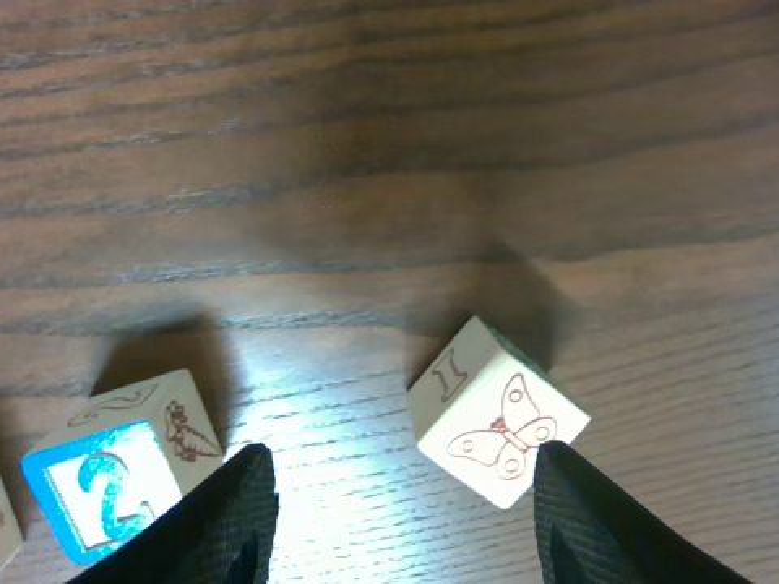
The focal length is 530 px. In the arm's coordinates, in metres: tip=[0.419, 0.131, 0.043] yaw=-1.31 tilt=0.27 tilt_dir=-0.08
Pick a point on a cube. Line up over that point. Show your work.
Cube: pixel (490, 407)
Going straight down, the gripper lands at: (380, 382)
Gap right in the image ~ 0.023 m
Gap up in the image ~ 0.004 m
Image right, in the arm's axes = (cos(yaw), sin(yaw)) = (cos(-1.31), sin(-1.31)) = (0.258, -0.966)
Image up, in the arm's axes = (-sin(yaw), cos(yaw)) = (0.966, 0.258)
Move = gap right * image right + gap up * image up = 0.023 * (0.258, -0.966) + 0.004 * (0.966, 0.258) = (0.010, -0.021) m
Target = tip + move = (0.419, 0.131) + (0.010, -0.021) = (0.429, 0.110) m
Distance to move = sqrt(0.010**2 + (-0.021)**2) = 0.023 m
Lined up already (within 0.02 m)? 0.023 >= 0.02, so no
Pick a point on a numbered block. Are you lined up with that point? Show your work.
Numbered block: pixel (130, 453)
Going straight down, the gripper lands at: (380, 382)
Gap right in the image ~ -0.056 m
Gap up in the image ~ -0.005 m
Image right, in the arm's axes = (cos(yaw), sin(yaw)) = (cos(-1.31), sin(-1.31)) = (0.258, -0.966)
Image up, in the arm's axes = (-sin(yaw), cos(yaw)) = (0.966, 0.258)
Move = gap right * image right + gap up * image up = -0.056 * (0.258, -0.966) + (-0.005) * (0.966, 0.258) = (-0.019, 0.053) m
Target = tip + move = (0.419, 0.131) + (-0.019, 0.053) = (0.400, 0.184) m
Distance to move = sqrt((-0.019)**2 + 0.053**2) = 0.056 m
Lined up (within 0.02 m)? 0.056 >= 0.02, so no
